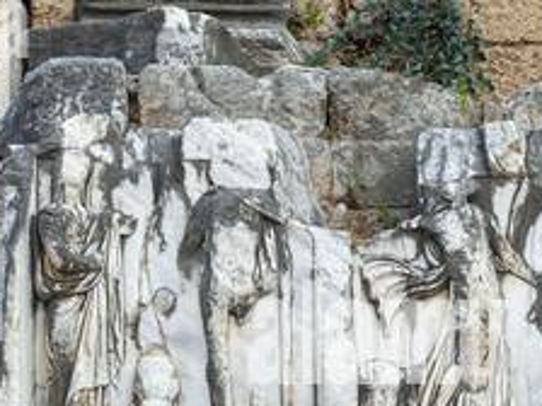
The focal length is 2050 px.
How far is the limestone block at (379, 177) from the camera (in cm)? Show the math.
Edge pixels: (332, 172), (416, 172)
Actual span ≈ 30.6 cm
Span in the image = 416 - 332 = 84 px
Depth = focal length * actual span / span in the image = 2050 * 30.6 / 84 = 746.8 cm
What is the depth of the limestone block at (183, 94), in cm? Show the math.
Edge pixels: (137, 112), (222, 112)
Actual span ≈ 30.9 cm
Span in the image = 222 - 137 = 85 px
Depth = focal length * actual span / span in the image = 2050 * 30.9 / 85 = 745.2 cm
